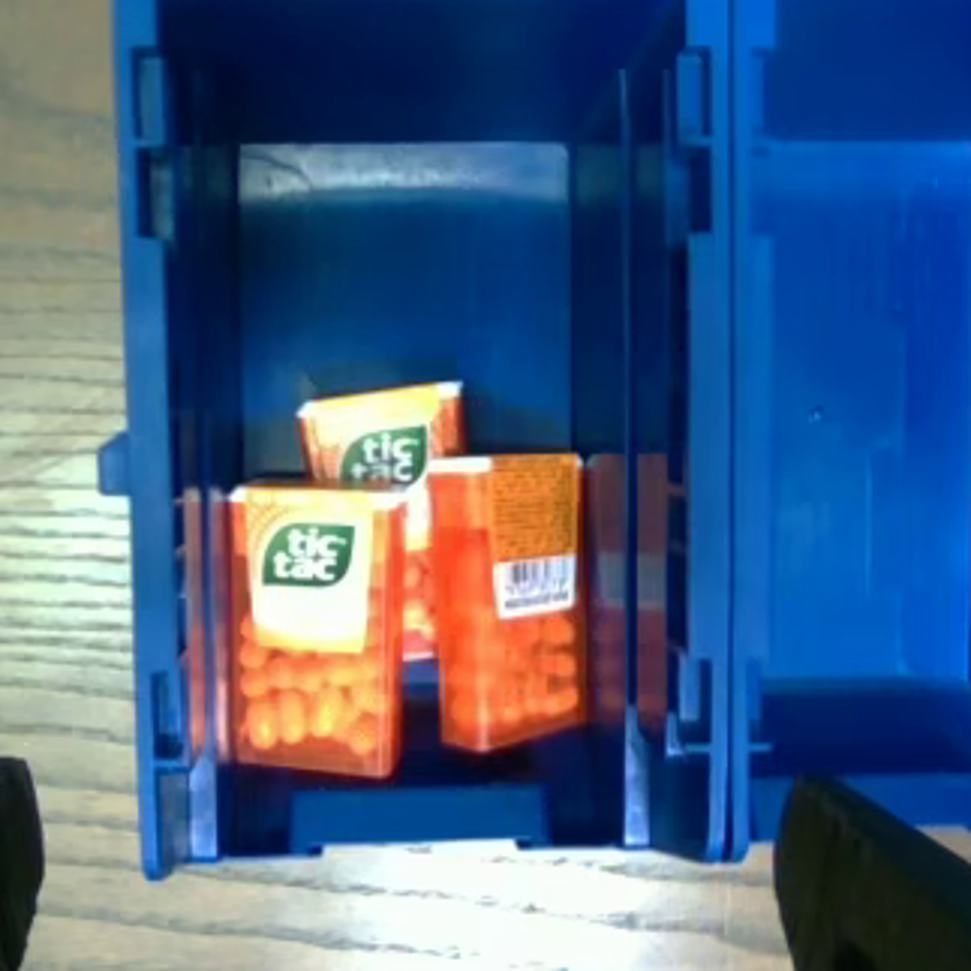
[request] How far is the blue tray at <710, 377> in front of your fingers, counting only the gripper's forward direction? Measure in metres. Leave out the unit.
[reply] 0.082
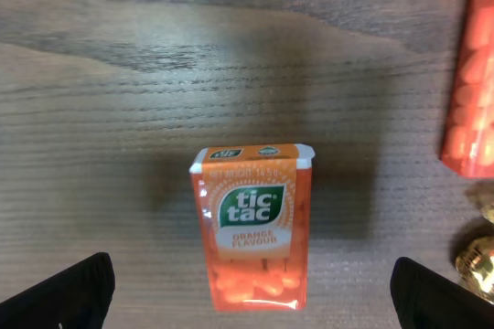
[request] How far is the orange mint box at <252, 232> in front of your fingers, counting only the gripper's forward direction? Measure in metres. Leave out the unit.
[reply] 0.008
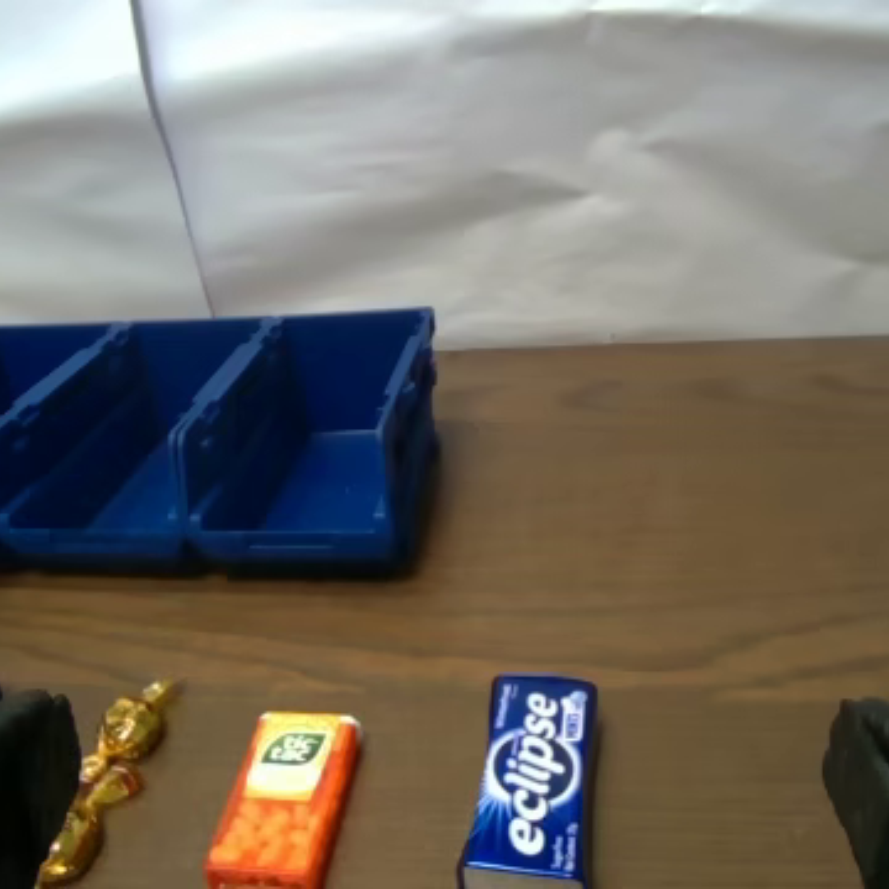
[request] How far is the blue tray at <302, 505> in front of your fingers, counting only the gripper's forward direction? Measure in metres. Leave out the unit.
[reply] 0.308
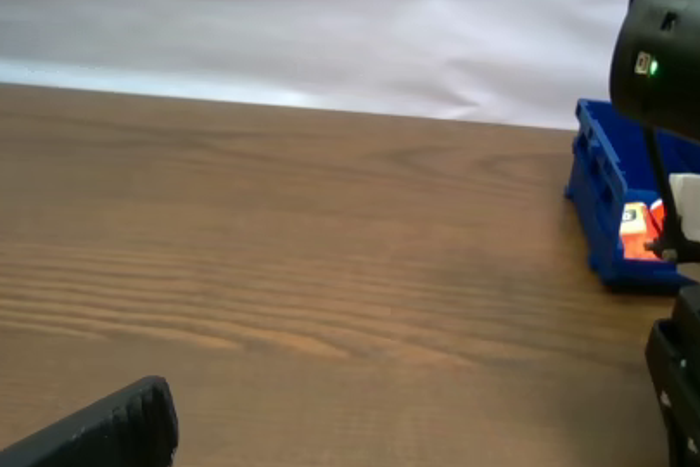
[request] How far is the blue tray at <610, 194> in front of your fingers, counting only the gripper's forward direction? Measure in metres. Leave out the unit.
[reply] 0.282
